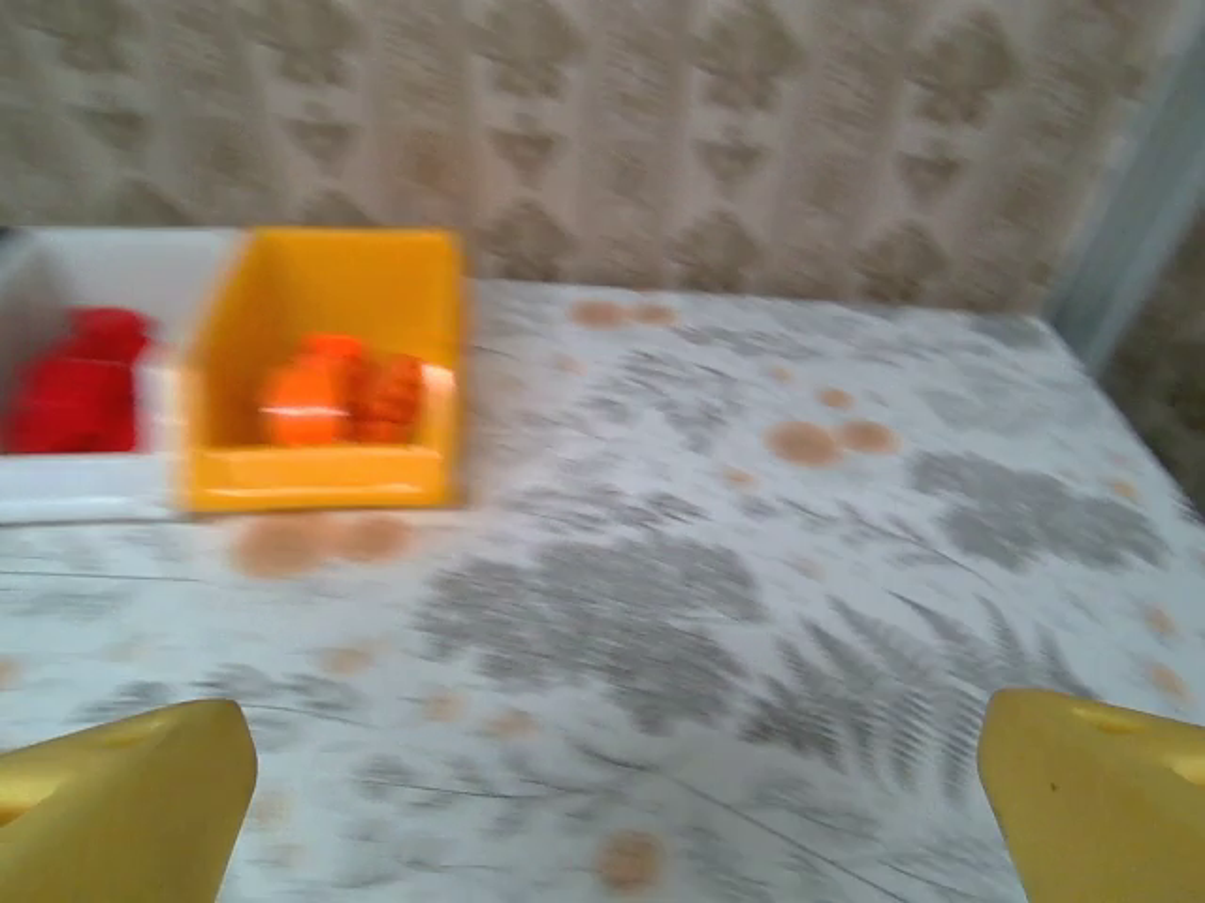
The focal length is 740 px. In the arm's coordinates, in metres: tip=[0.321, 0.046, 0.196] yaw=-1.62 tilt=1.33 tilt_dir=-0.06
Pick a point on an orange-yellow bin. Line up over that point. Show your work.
Orange-yellow bin: at (386, 286)
Going straight down, the gripper lands: below the picture
Gap right in the picture ~ -0.127 m
Gap up in the picture ~ 0.360 m
Picture right, in the arm's axes = (cos(yaw), sin(yaw)) = (cos(-1.62), sin(-1.62)) = (-0.049, -0.999)
Picture up, in the arm's axes = (-sin(yaw), cos(yaw)) = (0.999, -0.049)
Move = gap right * picture right + gap up * picture up = -0.127 * (-0.049, -0.999) + 0.360 * (0.999, -0.049) = (0.366, 0.109) m
Goal = tip + move = (0.321, 0.046) + (0.366, 0.109) = (0.687, 0.155) m
Length of the move = sqrt(0.366**2 + 0.109**2) = 0.382 m
Lined up already (within 0.02 m)? 0.382 >= 0.02, so no
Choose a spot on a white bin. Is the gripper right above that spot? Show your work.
White bin: at (160, 273)
Going straight down, the gripper lands: below the picture
Gap right in the picture ~ -0.253 m
Gap up in the picture ~ 0.349 m
Picture right, in the arm's axes = (cos(yaw), sin(yaw)) = (cos(-1.62), sin(-1.62)) = (-0.049, -0.999)
Picture up, in the arm's axes = (-sin(yaw), cos(yaw)) = (0.999, -0.049)
Move = gap right * picture right + gap up * picture up = -0.253 * (-0.049, -0.999) + 0.349 * (0.999, -0.049) = (0.361, 0.236) m
Goal = tip + move = (0.321, 0.046) + (0.361, 0.236) = (0.682, 0.282) m
Length of the move = sqrt(0.361**2 + 0.236**2) = 0.431 m
Lined up (within 0.02 m)? 0.431 >= 0.02, so no
